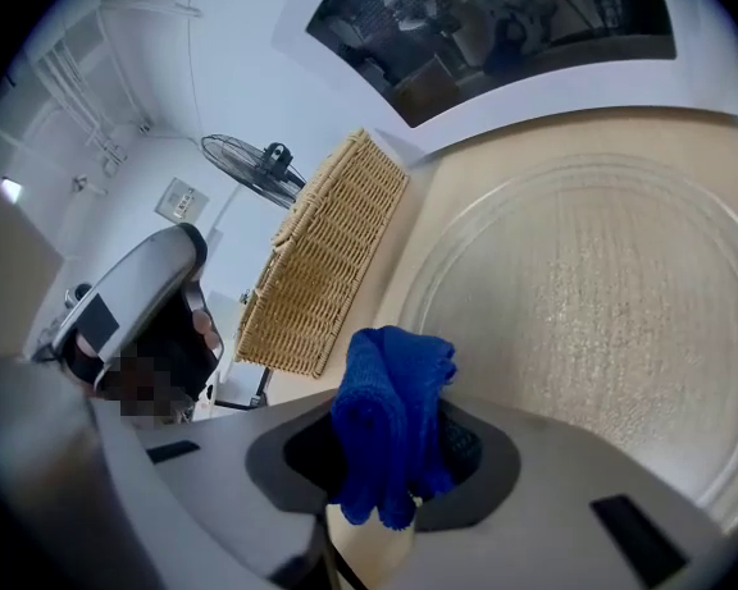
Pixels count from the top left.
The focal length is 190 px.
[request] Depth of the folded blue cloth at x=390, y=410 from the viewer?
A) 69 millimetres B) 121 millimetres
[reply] A) 69 millimetres
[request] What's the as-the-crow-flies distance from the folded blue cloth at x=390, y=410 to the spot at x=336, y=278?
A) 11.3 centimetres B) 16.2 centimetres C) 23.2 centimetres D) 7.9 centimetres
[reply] B) 16.2 centimetres
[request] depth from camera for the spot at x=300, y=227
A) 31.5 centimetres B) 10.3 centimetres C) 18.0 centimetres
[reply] C) 18.0 centimetres
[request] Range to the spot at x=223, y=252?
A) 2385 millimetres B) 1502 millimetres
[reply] A) 2385 millimetres
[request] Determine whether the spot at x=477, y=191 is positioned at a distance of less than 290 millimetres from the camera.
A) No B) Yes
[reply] B) Yes
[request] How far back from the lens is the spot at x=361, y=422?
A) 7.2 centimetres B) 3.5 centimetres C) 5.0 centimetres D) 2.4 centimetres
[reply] A) 7.2 centimetres
